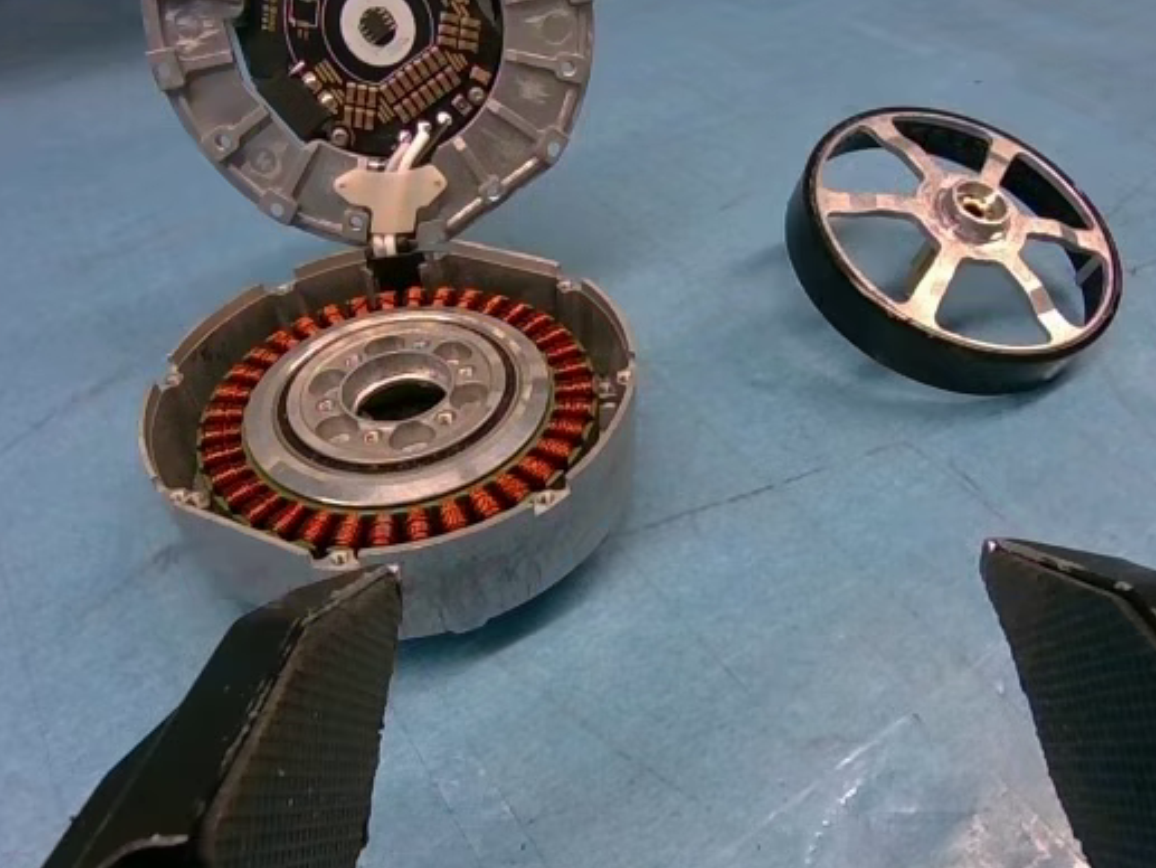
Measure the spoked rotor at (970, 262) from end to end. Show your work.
Physical size ≈ 8.0 cm
Edges: (800, 177), (1104, 329)
Apparent size = √((1104 - 800)² + (329 - 177)²) = 340 px
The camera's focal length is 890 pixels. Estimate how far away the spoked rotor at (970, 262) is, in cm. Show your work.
Distance = focal length × physical size / apparent size = 890 × 8.0 / 340 = 20.9 cm
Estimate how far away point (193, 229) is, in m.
0.257
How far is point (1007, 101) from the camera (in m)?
0.307
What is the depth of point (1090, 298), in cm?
21.6
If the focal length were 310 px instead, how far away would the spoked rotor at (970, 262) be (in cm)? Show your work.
Distance = focal length × physical size / apparent size = 310 × 8.0 / 340 = 7.3 cm
